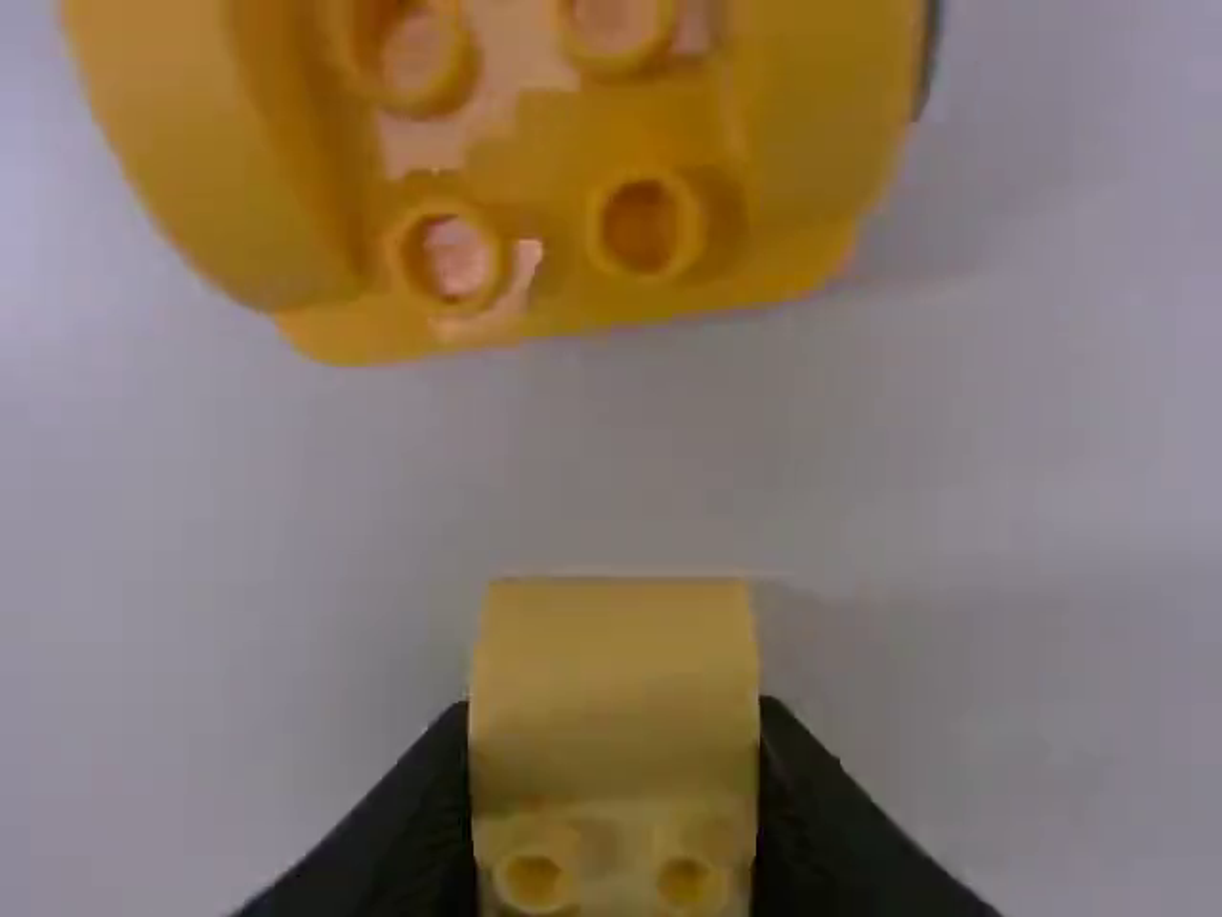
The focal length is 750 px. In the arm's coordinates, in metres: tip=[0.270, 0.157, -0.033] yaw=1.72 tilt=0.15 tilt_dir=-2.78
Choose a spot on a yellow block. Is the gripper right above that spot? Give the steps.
Yellow block: at (615, 652)
Where the gripper would land: (618, 741)
Error right in the image ≈ 0.001 m
Error up in the image ≈ 0.018 m
Image right, in the arm's axes = (cos(yaw), sin(yaw)) = (cos(1.72), sin(1.72)) = (-0.149, 0.989)
Image up, in the arm's axes = (-sin(yaw), cos(yaw)) = (-0.989, -0.149)
Move = error right × image right + error up × image up = 0.001 × (-0.149, 0.989) + 0.018 × (-0.989, -0.149) = (-0.018, -0.002) m
Goal = tip + move = (0.270, 0.157) + (-0.018, -0.002) = (0.252, 0.155) m
Distance to move = √((-0.018)² + (-0.002)²) = 0.018 m
Lined up (within 0.02 m)? 0.018 < 0.02, so yes
